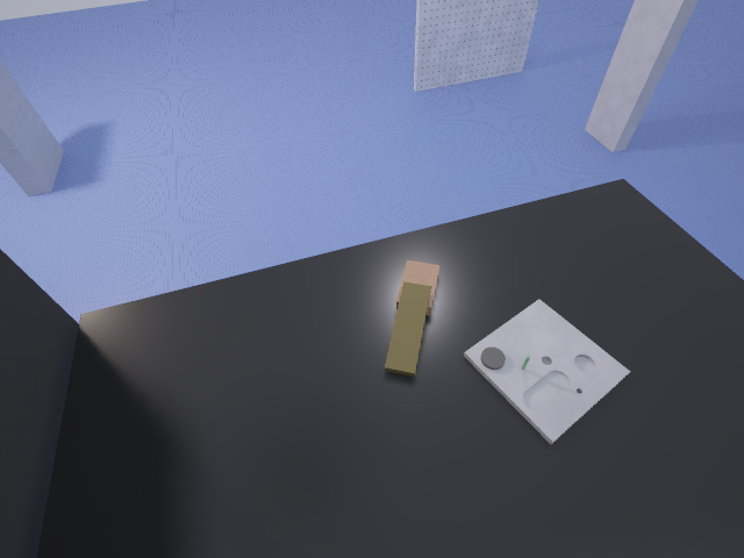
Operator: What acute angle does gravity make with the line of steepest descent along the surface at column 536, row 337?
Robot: About 90 deg
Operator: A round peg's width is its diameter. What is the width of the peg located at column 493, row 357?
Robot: About 32 millimetres
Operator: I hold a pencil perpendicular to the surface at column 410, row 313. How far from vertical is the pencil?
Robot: About 11 deg
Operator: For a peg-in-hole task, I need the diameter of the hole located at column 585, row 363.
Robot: About 27 millimetres
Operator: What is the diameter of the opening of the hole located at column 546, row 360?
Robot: About 14 millimetres
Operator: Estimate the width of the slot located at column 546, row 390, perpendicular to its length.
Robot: About 30 millimetres
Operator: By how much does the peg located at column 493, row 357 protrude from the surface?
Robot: About 6 millimetres
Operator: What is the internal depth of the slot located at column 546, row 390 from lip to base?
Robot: About 4 millimetres
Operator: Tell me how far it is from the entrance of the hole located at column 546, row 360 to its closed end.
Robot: About 8 millimetres
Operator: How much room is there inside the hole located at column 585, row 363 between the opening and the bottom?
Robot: About 6 millimetres
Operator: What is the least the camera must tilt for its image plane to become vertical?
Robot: About 50 deg
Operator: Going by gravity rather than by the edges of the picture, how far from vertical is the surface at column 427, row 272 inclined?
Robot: About 90 deg
